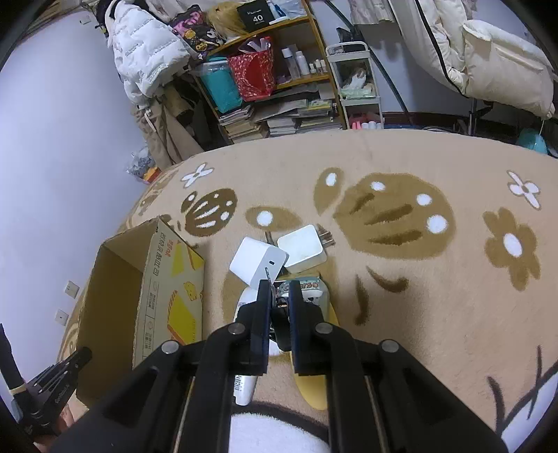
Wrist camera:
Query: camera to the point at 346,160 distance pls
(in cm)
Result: Roughly 33.8 centimeters.
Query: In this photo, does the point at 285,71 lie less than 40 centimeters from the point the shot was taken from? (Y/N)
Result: N
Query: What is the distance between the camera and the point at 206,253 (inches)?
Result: Around 12.4 inches.
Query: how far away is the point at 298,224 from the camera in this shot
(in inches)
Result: I'd say 11.5 inches.
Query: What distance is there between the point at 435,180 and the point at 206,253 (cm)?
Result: Best guess: 36.2 centimeters.
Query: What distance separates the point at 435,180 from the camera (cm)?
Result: Estimated at 24.6 centimeters.
